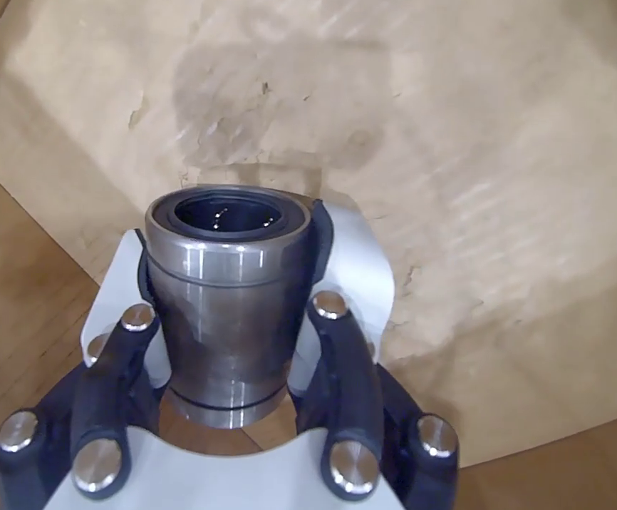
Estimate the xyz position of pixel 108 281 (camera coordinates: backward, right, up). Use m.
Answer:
(-0.091, -0.058, -0.008)

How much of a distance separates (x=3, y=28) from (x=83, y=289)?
0.110m

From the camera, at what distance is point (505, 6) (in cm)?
9.5

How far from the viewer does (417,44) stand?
0.329ft

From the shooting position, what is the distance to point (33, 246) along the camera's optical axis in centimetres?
12.8

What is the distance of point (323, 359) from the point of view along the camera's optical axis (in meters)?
0.083

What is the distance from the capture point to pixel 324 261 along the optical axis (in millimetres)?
98

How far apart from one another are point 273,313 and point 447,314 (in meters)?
0.080

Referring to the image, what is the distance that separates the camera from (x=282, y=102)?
0.358 ft

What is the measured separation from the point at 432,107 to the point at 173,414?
163 mm

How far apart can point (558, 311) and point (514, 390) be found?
0.139 ft

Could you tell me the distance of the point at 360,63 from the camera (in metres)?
0.103

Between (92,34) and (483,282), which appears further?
(483,282)

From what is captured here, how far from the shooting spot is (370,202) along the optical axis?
124 mm

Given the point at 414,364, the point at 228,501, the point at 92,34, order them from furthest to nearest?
the point at 414,364 → the point at 92,34 → the point at 228,501

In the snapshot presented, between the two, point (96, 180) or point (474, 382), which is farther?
point (474, 382)

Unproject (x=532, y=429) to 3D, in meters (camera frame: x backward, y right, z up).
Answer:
(-0.171, 0.101, -0.079)

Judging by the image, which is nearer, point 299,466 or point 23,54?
point 299,466

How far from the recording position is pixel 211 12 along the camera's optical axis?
0.096m

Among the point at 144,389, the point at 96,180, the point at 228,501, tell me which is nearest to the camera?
the point at 228,501

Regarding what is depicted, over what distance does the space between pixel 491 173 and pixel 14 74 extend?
176mm

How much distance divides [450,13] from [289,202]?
0.071 metres

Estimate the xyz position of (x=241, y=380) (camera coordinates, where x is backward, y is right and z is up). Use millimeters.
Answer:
(-101, -21, -37)
